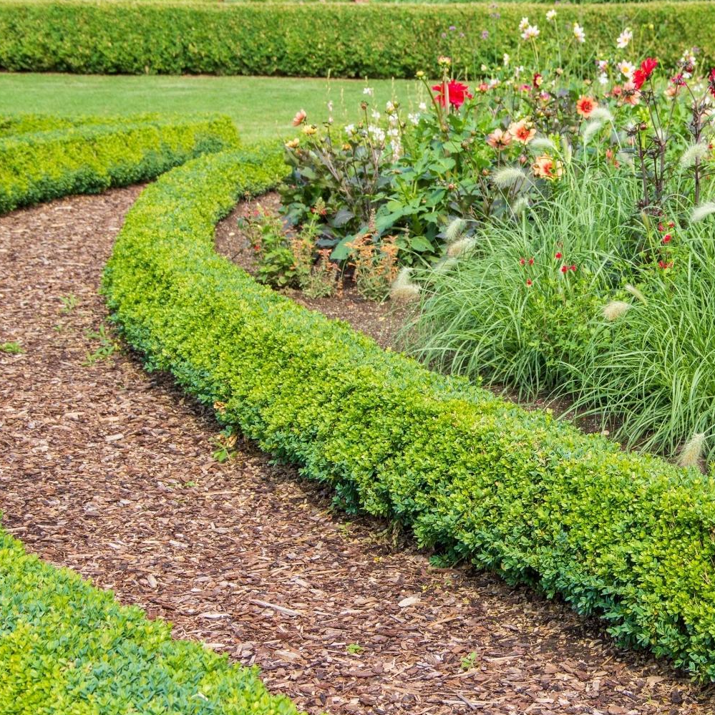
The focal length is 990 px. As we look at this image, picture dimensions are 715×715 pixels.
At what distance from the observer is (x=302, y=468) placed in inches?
185

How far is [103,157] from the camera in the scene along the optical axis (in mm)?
9823

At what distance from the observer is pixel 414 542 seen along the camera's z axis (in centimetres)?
417

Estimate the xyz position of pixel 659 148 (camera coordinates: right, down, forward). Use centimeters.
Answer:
(160, -111, 526)

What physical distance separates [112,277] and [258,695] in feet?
14.8

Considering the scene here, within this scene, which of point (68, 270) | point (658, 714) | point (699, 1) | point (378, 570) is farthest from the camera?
point (699, 1)

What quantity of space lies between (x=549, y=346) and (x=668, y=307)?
1.95 feet

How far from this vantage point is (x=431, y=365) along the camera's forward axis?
5.37m

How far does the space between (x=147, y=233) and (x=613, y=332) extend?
334 cm

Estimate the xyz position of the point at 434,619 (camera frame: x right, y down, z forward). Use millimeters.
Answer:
(282, 964, 3654)

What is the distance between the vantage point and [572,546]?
348 centimetres

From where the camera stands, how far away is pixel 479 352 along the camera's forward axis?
516 cm

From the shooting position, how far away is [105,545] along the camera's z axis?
4.19 metres

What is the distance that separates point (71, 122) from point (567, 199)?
6890mm

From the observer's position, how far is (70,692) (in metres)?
2.55

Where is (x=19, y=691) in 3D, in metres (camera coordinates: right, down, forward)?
(-0.89, 0.88, 2.62)

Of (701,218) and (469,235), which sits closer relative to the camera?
(701,218)

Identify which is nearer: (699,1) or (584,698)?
(584,698)

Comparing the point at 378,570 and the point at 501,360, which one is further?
the point at 501,360

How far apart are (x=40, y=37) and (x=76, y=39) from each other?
577 mm

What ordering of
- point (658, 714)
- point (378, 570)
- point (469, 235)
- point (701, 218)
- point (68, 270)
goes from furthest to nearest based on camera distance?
point (68, 270) → point (469, 235) → point (701, 218) → point (378, 570) → point (658, 714)

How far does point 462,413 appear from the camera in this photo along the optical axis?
3971 millimetres

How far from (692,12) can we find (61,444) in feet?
45.8
